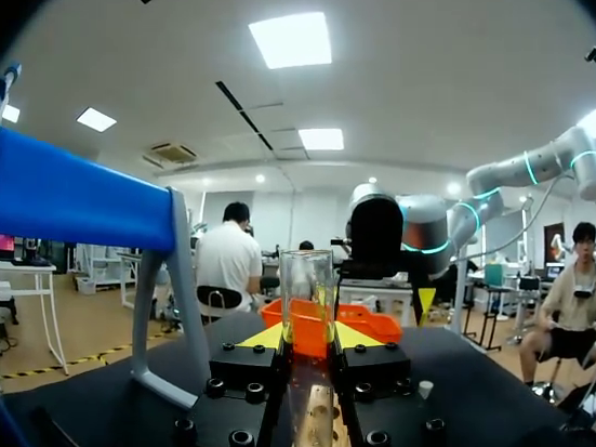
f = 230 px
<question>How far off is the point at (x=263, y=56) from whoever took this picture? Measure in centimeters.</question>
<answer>about 157.8 centimeters</answer>
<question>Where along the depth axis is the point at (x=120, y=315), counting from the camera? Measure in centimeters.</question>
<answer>about 203.6 centimeters</answer>
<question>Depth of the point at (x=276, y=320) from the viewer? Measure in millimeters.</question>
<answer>about 427 millimeters</answer>
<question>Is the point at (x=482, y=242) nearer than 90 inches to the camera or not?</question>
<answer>no</answer>
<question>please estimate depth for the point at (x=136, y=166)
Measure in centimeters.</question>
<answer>about 400.9 centimeters</answer>
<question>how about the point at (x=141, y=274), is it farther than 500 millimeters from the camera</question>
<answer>no</answer>
